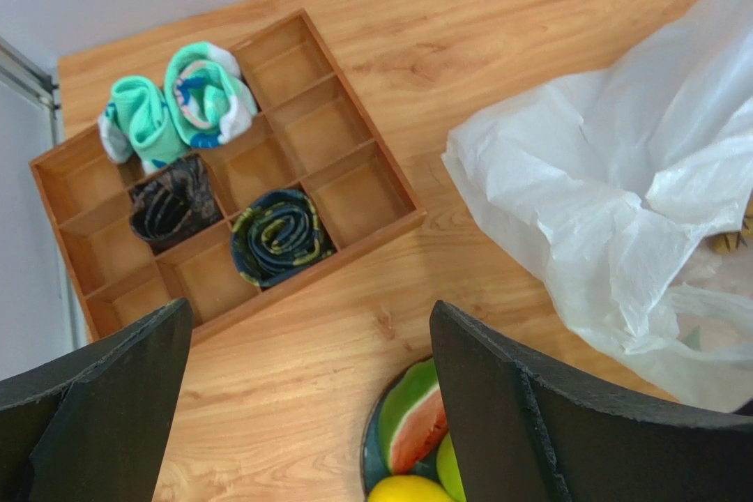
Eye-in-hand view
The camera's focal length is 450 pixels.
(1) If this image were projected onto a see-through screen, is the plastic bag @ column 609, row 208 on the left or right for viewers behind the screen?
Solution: left
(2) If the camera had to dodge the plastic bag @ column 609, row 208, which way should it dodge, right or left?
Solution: left
